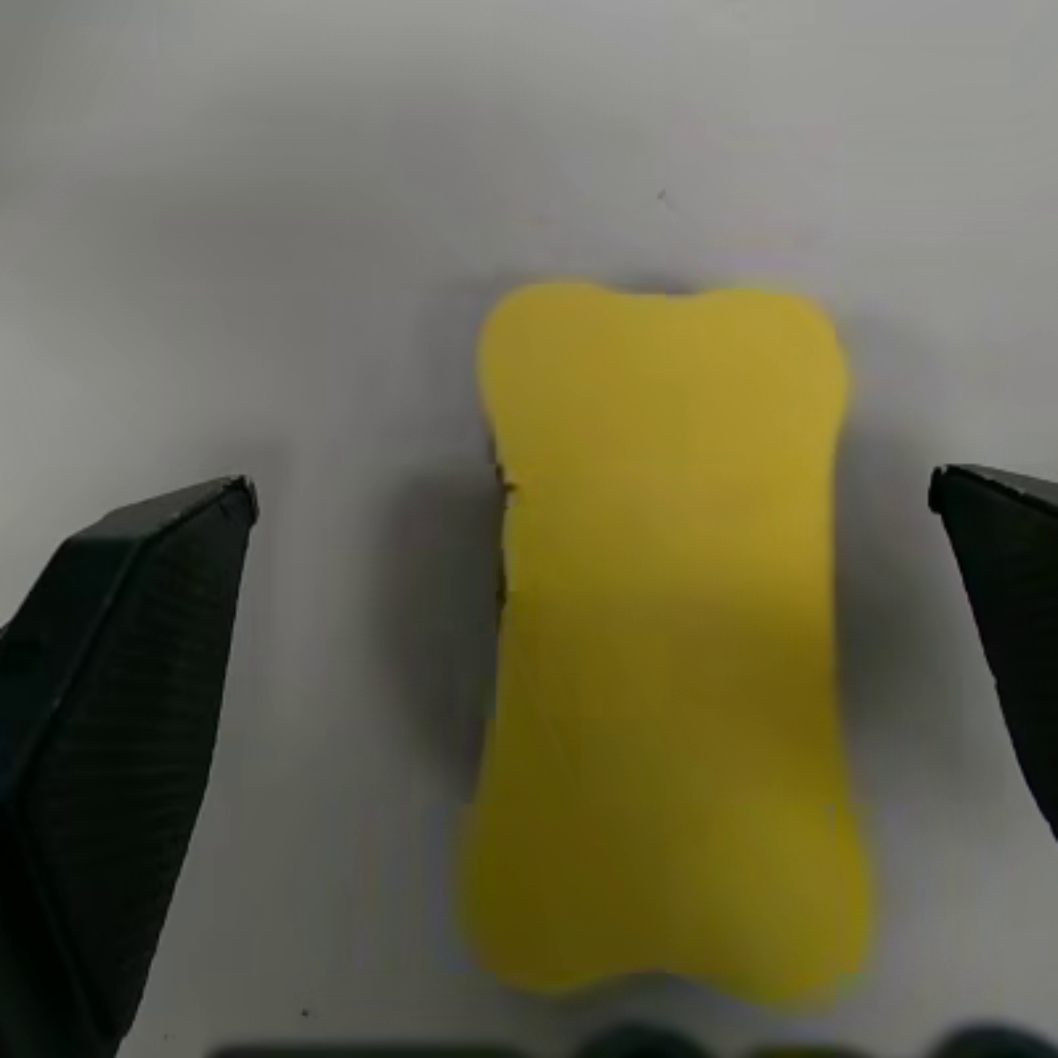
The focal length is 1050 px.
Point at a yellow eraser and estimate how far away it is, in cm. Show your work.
Pixel: (664, 818)
Edge pixels: (664, 968), (685, 297)
Size in the image = sqrt((685 - 664)^2 + (968 - 297)^2) = 671 px
Actual size: about 6.0 cm
Depth = focal length * actual size / size in the image = 1050 * 6.0 / 671 = 9.4 cm
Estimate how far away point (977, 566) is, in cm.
8.9
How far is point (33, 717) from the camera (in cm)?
6.2
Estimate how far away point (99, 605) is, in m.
0.070
